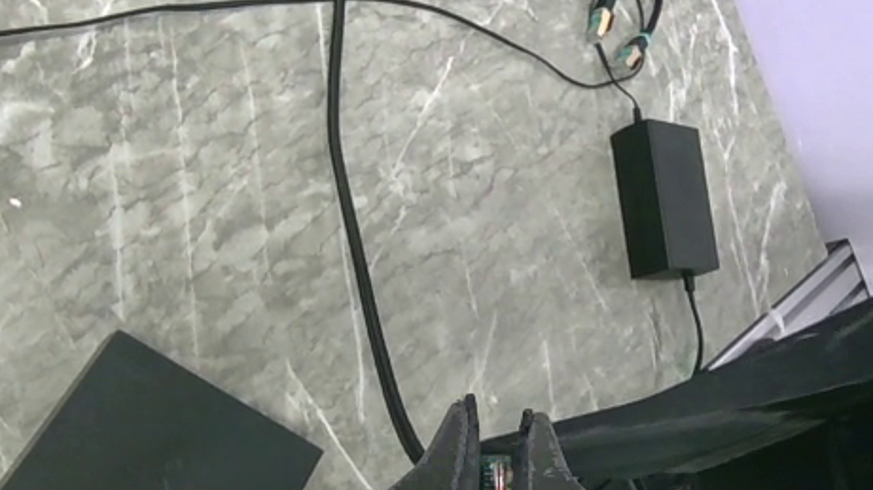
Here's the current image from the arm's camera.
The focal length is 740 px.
Since the power adapter at (658, 154) won't move, the plain black slab at (148, 456) must go to the right in the image to meet it.
The answer for where the plain black slab at (148, 456) is vertically in the image relative to the power adapter at (658, 154) is down.
the depth move for the plain black slab at (148, 456) to reach the power adapter at (658, 154), relative to the camera, is farther
